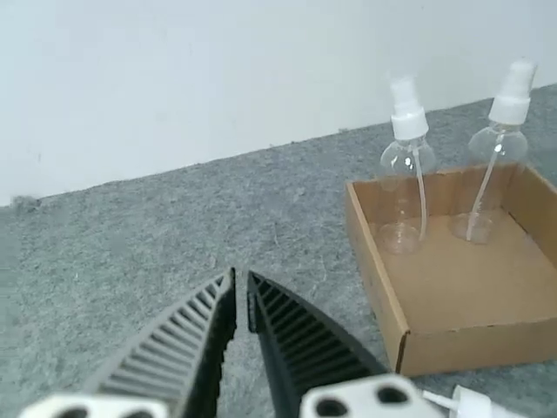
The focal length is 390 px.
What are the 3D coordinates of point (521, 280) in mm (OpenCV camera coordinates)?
(186, 52, 301)

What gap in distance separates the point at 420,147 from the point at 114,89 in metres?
0.326

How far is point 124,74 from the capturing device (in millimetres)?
420

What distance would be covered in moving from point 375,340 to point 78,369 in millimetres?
216

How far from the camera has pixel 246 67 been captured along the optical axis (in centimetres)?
44.5

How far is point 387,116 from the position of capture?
526 millimetres

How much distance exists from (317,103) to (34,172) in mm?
346

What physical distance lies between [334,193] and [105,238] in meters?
0.241

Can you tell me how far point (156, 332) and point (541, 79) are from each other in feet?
2.077

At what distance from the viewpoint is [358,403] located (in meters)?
0.071

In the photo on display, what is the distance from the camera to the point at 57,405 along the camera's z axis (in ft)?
0.231

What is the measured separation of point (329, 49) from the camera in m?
0.455

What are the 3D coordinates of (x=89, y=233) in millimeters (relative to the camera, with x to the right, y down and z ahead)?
(-197, 22, 412)

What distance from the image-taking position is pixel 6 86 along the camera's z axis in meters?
0.400

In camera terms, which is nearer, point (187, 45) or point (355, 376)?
point (355, 376)

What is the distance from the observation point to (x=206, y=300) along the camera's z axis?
109 mm

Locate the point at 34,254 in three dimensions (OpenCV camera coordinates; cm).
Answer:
(-24.4, 4.2, 39.6)

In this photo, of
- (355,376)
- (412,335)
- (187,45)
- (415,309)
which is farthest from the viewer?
(187,45)

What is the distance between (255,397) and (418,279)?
0.506ft

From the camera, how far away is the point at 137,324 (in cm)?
31.2

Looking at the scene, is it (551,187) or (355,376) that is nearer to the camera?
(355,376)

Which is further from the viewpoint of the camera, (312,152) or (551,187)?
(312,152)

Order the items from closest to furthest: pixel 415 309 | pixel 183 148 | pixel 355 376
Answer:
pixel 355 376, pixel 415 309, pixel 183 148
